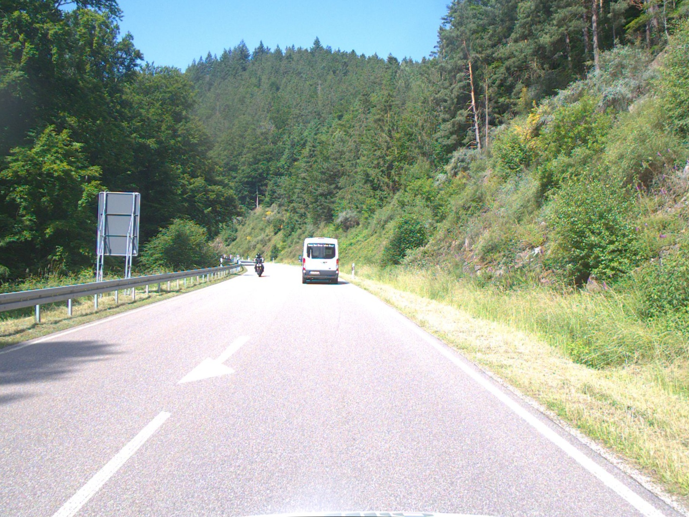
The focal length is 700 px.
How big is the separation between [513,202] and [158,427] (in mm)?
29286

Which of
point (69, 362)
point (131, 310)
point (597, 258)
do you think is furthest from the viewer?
point (131, 310)

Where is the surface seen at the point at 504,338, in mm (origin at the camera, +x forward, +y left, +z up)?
(12941, -2967, -1417)

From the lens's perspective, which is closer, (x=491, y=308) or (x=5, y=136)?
(x=491, y=308)

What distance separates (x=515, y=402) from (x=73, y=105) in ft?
134

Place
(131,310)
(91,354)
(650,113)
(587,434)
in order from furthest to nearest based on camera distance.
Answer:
(650,113)
(131,310)
(91,354)
(587,434)

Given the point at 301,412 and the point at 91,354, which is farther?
the point at 91,354

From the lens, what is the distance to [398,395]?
7890 mm

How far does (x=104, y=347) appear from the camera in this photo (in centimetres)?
1169

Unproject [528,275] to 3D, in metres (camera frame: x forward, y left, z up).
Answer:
(22.50, -5.93, -0.52)

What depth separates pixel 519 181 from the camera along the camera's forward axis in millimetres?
35949

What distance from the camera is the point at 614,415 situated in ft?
22.1

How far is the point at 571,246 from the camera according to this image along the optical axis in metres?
17.8

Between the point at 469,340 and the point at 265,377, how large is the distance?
5126mm

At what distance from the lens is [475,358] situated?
10845 mm

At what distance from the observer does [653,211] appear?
20.2 meters

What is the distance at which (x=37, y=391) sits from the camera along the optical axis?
782cm

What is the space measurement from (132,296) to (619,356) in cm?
1696

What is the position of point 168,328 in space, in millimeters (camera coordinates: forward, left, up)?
(14551, 3695, -1406)

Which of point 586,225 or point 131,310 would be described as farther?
point 131,310

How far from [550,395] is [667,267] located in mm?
6401

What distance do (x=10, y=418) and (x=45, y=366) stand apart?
3.24 meters

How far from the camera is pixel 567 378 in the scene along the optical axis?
28.7ft
